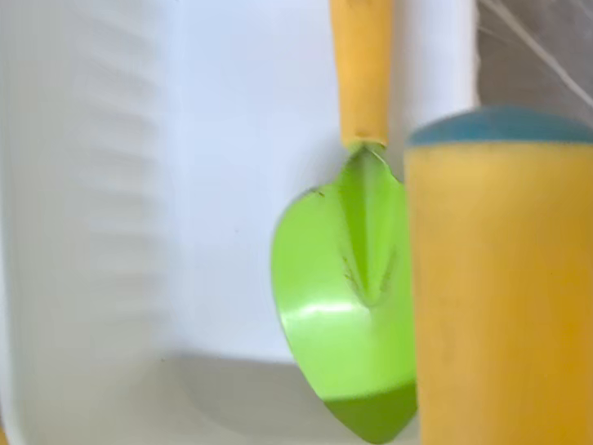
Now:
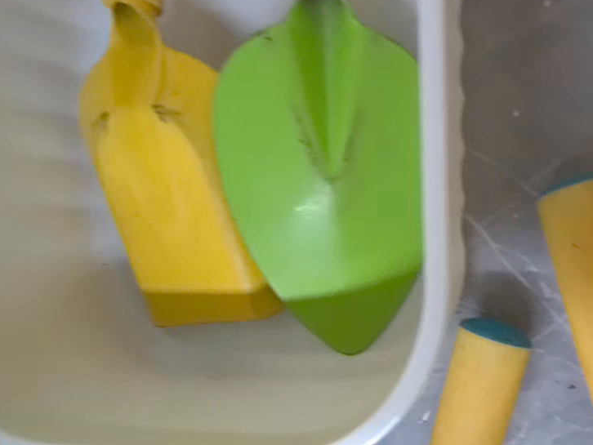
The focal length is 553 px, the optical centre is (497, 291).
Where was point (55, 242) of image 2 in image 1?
[120, 344]
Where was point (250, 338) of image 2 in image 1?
[281, 426]
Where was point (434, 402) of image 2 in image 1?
out of view
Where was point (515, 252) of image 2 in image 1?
hidden
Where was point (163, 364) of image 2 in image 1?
out of view
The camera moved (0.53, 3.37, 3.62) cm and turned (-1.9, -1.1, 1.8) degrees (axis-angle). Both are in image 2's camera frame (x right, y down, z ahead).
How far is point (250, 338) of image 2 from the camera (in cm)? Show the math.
Same point in image 1: (281, 426)
Lens distortion: small, but non-square pixels can throw off triangulation
Depth ≈ 20.8 cm
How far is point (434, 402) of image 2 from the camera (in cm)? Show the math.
Same point in image 1: out of view, so can't triangulate
Depth ≈ 20.4 cm
